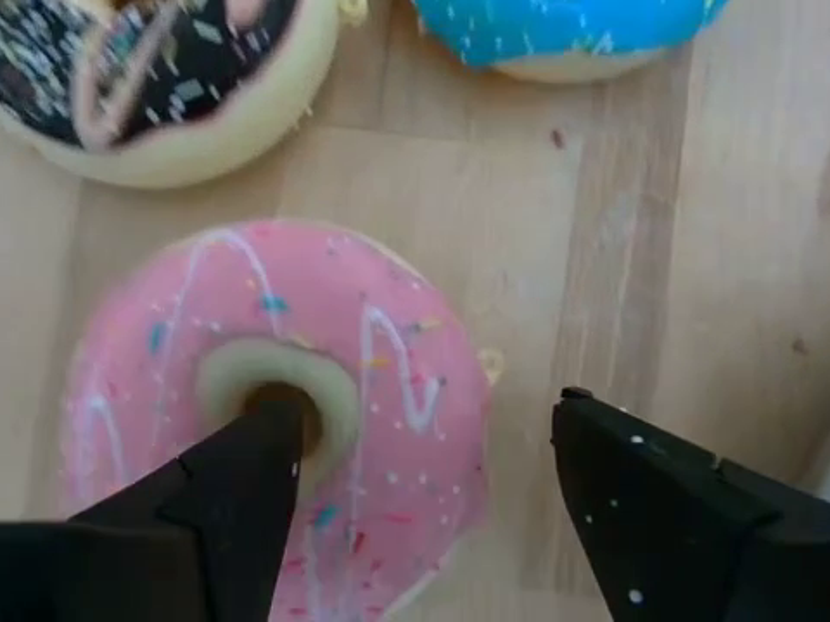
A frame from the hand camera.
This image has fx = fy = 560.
In a mirror-image copy of the picture, is the blue donut near column 495, row 31 farther right than the pink donut near column 287, row 285?
a. no
b. yes
a.

Sweeping your gaze from the left side of the picture, which of the pink donut near column 287, row 285 or the blue donut near column 495, row 31 would you notice later?
a. the blue donut
b. the pink donut
a.

